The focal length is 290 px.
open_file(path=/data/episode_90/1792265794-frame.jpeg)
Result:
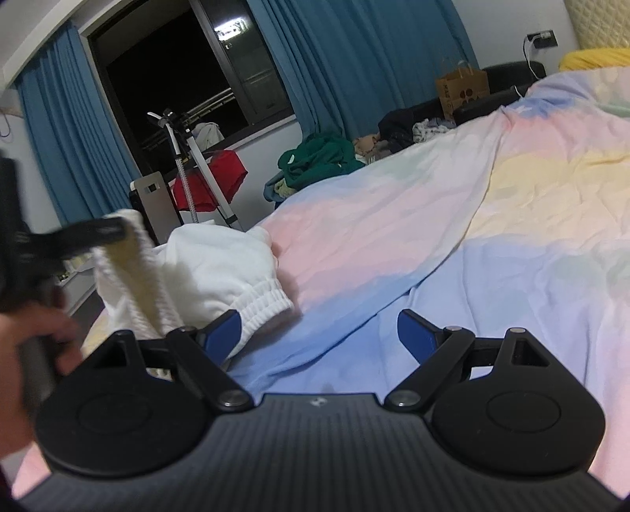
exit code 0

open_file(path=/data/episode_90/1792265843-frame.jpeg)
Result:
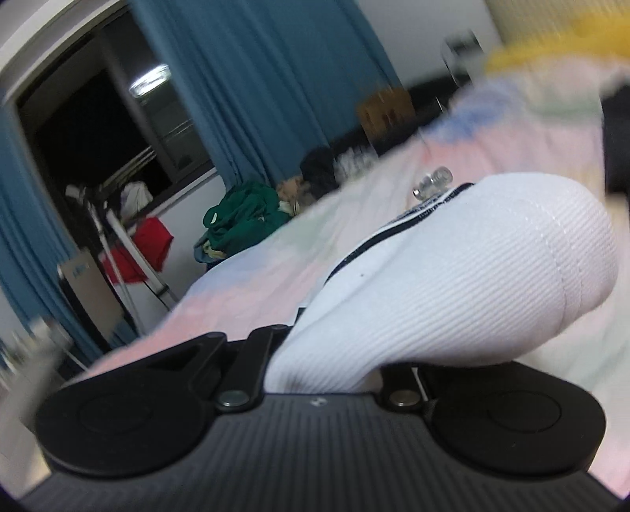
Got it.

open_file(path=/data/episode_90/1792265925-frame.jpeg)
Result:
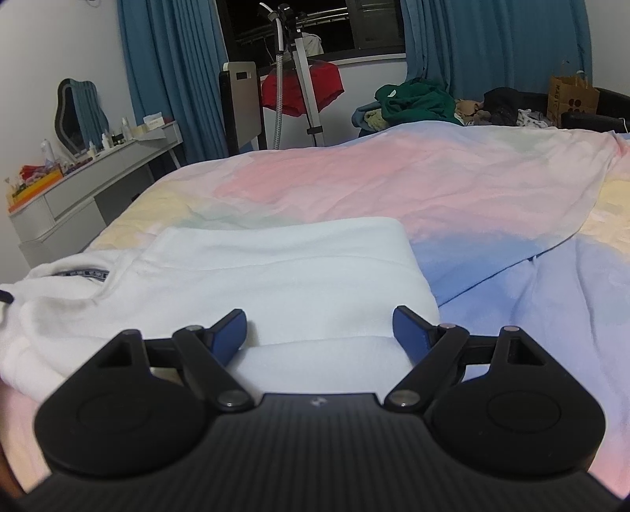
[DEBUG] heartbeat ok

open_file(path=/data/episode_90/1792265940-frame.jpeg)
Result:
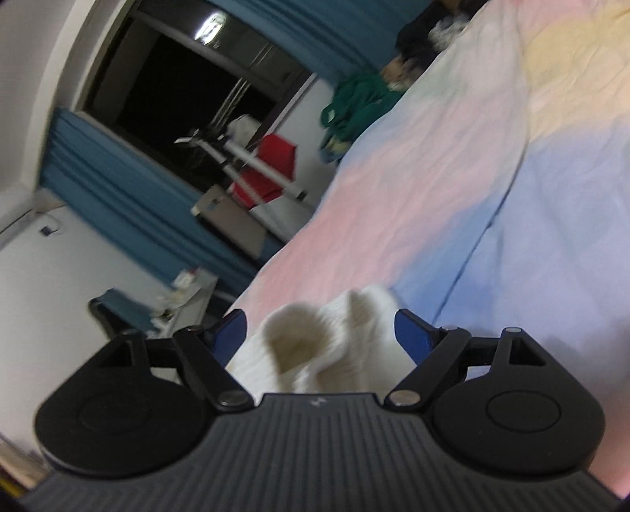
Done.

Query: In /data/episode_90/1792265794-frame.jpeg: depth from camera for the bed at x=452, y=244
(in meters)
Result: Close to 0.35m.
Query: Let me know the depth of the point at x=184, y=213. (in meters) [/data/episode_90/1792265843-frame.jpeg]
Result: The depth is 1.59m.
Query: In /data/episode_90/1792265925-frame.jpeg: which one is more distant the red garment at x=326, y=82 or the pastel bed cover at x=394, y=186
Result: The red garment, I'd say.
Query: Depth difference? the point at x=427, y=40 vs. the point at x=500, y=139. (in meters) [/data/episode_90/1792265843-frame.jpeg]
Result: Something like 0.79m.
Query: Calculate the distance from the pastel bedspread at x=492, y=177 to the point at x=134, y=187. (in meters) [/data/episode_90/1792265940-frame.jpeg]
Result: Just about 2.12m.
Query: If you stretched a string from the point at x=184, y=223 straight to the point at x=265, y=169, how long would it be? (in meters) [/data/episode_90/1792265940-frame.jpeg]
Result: Around 1.00m, point to point.
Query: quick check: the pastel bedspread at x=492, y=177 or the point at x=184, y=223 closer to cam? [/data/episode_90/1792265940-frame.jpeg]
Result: I'd say the pastel bedspread at x=492, y=177.
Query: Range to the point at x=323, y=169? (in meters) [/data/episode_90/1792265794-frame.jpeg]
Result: Estimated at 1.31m.
